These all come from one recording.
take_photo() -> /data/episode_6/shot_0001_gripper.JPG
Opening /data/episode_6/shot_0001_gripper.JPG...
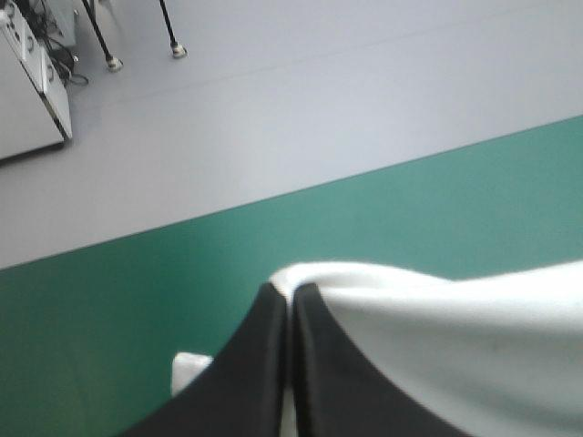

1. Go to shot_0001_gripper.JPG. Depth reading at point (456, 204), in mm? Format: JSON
{"value_mm": 667}
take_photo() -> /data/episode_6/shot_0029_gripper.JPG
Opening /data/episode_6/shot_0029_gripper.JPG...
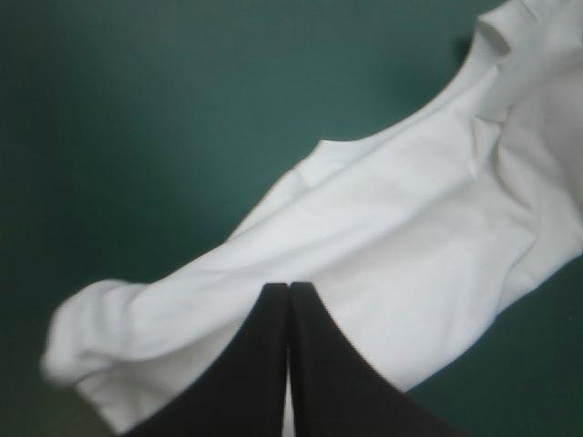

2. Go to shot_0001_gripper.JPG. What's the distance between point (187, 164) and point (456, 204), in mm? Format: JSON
{"value_mm": 445}
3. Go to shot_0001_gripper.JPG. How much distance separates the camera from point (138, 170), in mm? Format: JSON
{"value_mm": 787}
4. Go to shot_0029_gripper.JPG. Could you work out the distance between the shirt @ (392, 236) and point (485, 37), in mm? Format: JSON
{"value_mm": 142}
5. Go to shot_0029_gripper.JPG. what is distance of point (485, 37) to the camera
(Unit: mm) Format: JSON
{"value_mm": 290}
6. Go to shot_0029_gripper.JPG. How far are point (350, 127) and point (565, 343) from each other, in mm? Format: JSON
{"value_mm": 193}
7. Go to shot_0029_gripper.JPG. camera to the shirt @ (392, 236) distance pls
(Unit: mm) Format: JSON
{"value_mm": 272}
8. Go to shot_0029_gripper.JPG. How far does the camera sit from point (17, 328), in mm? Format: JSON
{"value_mm": 259}
